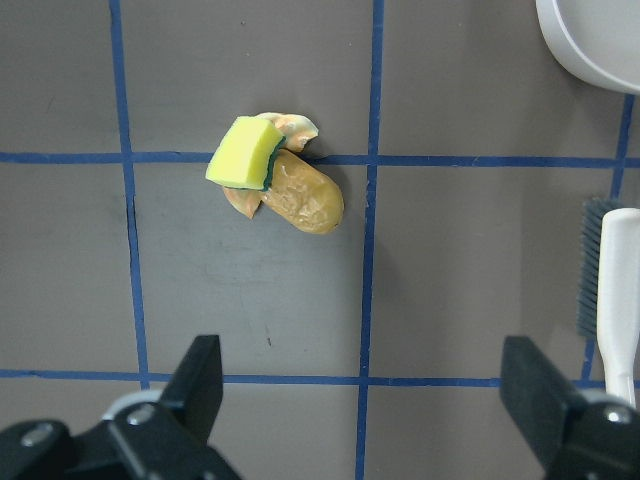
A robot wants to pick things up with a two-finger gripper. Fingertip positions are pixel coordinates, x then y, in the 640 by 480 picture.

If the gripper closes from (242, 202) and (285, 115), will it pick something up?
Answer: Yes

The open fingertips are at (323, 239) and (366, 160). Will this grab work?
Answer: No

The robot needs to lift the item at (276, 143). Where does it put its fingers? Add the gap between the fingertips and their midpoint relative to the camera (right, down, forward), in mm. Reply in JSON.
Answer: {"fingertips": [[257, 208], [269, 112]], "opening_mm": 85, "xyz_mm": [-54, -69, 409]}

